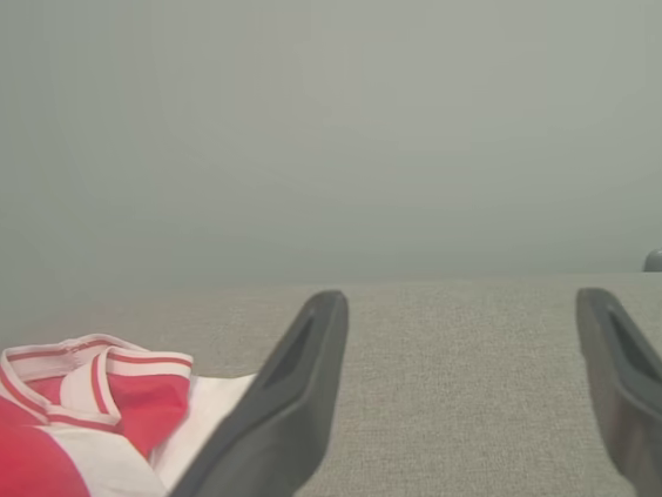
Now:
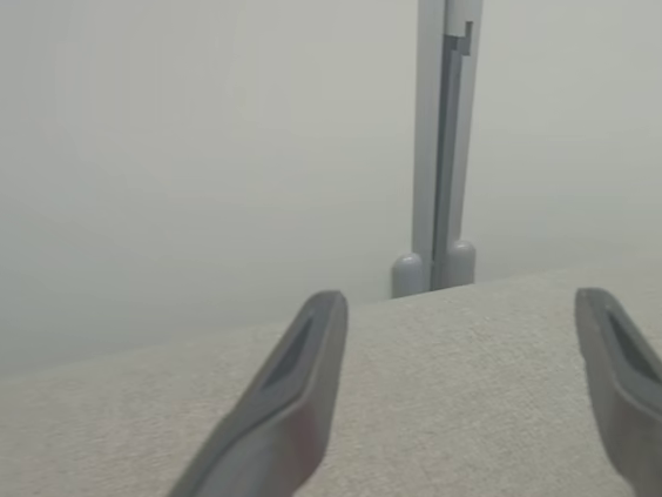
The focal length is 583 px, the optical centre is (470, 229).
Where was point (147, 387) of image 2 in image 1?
[511, 292]
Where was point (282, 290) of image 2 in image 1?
[556, 261]
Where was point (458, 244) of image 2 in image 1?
out of view
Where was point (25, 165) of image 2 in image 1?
[404, 141]
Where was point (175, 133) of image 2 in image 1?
[504, 127]
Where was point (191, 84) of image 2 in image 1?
[522, 90]
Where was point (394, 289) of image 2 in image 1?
[647, 277]
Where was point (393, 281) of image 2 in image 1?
[647, 269]
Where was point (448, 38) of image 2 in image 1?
out of view
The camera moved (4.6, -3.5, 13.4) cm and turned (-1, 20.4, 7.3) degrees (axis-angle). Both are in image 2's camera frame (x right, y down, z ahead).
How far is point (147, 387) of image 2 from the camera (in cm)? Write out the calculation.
In image 1: (511, 292)
Lens distortion: small
Corrected for the turn = (511, 292) rotated by (1, -20.4, -7.3) degrees = (307, 292)
Disparity in x = 307 − 147 = 160 px
Pixels from centre = 307 − 470 = -163 px
Depth = (focal length × move right − pixels from centre × move ahead) / disparity = (583 × 4.6 − (-163) × 13.4) / 160 = (2681.8 − (-2184.2)) / 160 = 4866 / 160 = 30.4 cm
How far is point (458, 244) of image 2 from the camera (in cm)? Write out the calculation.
In image 1: out of view, so can't triangulate
Depth by eye ≈ 72.6 cm
